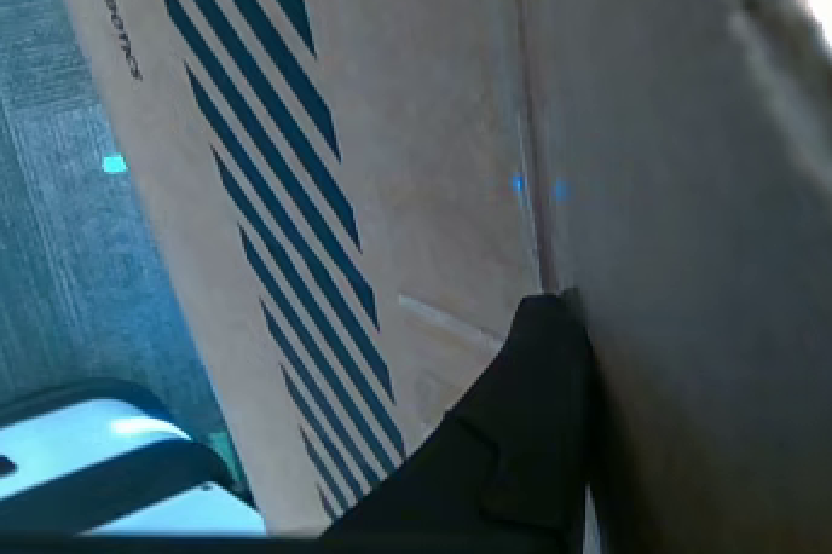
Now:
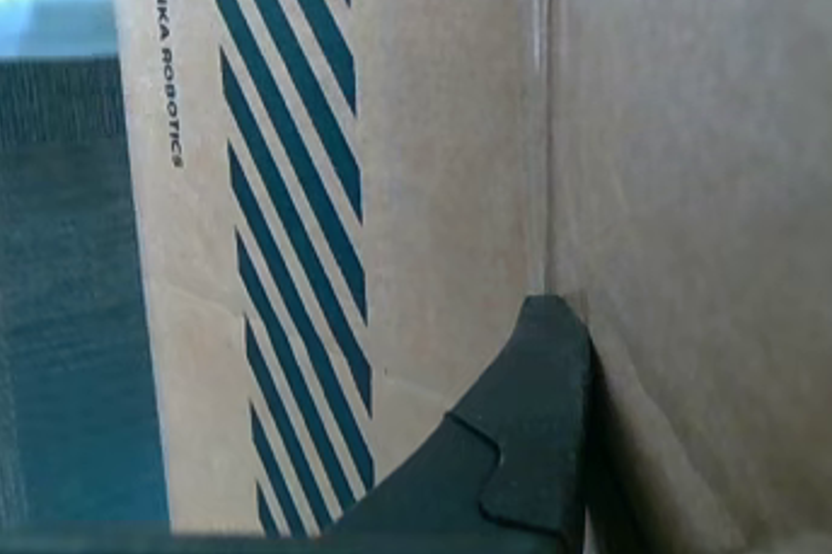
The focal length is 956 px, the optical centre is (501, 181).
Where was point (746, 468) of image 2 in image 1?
on the gripper
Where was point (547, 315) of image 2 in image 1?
on the gripper
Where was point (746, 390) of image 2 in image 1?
on the gripper
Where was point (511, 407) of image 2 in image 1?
on the gripper
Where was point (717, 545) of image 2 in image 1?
on the gripper
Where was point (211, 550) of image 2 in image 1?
on the gripper
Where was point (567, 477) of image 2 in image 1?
on the gripper
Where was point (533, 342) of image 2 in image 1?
on the gripper
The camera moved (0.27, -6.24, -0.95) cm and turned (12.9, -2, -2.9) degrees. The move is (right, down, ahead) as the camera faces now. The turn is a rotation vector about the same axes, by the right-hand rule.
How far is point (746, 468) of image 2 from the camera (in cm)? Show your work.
In image 1: it moves with the camera, so can't triangulate
Estimated depth ≈ 6.5 cm
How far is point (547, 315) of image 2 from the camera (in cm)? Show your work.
In image 1: it moves with the camera, so can't triangulate
Estimated depth ≈ 9.8 cm
